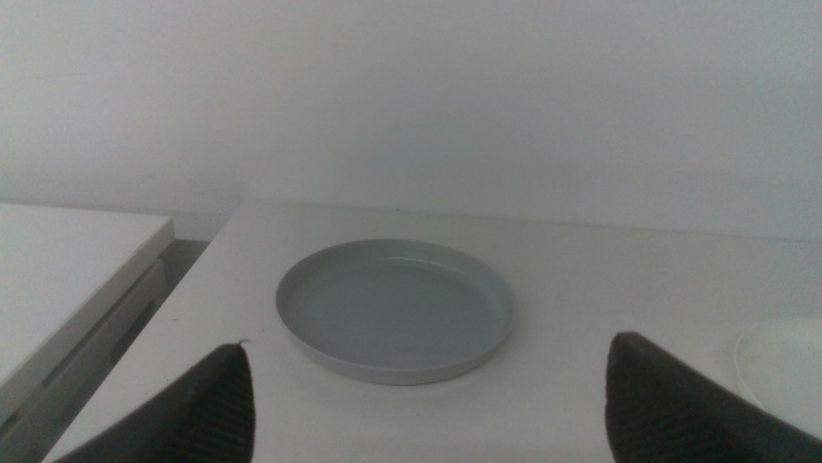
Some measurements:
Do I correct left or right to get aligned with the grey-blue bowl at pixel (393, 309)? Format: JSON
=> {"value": "left"}
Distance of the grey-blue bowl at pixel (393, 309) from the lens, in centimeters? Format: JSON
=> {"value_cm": 46.1}
